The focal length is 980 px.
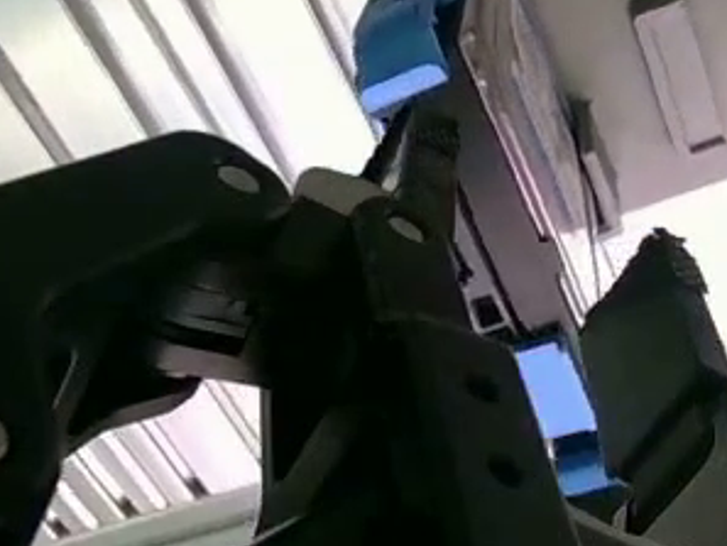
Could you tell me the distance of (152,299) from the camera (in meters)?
0.100

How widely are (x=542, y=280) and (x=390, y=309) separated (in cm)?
11.3

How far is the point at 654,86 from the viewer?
0.320 m

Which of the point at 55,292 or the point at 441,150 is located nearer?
the point at 55,292

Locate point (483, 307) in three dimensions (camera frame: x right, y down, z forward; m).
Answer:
(0.026, 0.007, 0.210)

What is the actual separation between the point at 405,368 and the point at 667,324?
5.8 cm

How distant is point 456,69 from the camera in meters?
0.182

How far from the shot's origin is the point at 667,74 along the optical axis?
31.8 cm

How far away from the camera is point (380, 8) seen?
200mm

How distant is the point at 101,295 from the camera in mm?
90

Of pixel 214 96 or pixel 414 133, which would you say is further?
pixel 214 96

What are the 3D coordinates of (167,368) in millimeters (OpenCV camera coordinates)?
(-20, 10, 104)

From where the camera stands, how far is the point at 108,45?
36.2cm

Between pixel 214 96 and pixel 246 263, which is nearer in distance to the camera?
pixel 246 263

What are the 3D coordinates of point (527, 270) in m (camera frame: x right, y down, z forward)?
(0.035, -0.001, 0.203)

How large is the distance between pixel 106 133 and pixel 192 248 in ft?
0.977

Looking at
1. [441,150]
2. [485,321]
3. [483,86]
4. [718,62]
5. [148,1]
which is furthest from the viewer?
[148,1]

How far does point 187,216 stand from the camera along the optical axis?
3.87 inches

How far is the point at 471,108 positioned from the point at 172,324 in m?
0.098

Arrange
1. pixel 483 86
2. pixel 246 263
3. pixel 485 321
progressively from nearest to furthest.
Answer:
pixel 246 263
pixel 483 86
pixel 485 321

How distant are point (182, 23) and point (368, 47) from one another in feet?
0.617

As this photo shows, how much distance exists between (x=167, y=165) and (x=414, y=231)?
28 millimetres

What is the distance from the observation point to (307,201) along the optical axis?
0.115m
